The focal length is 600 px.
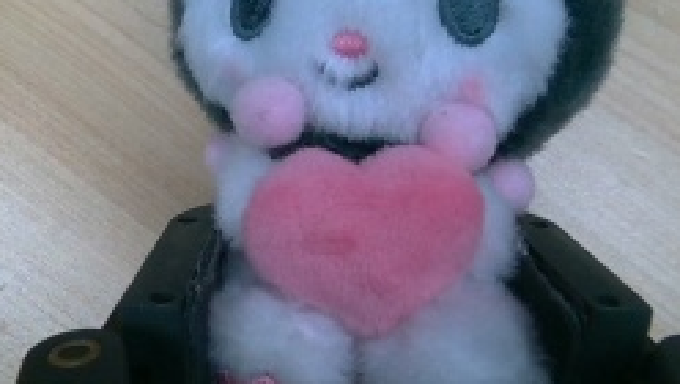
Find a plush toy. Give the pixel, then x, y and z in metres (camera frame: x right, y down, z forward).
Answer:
(374, 176), at (0.004, -0.002, 0.066)

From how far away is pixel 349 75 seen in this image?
0.230ft

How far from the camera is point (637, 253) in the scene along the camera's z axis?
153mm

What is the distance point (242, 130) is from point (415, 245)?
0.083 ft

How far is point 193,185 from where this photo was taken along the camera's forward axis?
0.145 metres

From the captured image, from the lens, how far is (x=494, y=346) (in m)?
0.064

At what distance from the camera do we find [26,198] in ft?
0.460

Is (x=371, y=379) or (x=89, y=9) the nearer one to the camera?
(x=371, y=379)

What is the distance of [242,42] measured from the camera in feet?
0.244

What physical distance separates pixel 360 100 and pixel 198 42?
23 mm

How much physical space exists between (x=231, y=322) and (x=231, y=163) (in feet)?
0.069

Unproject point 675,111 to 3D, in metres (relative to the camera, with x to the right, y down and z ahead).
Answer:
(0.086, -0.021, 0.159)

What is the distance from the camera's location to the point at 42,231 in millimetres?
140

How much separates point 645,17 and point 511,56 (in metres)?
0.115

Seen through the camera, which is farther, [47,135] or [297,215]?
[47,135]

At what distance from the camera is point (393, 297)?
2.49 inches

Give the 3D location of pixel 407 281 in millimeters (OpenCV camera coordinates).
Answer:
(7, 9, 63)
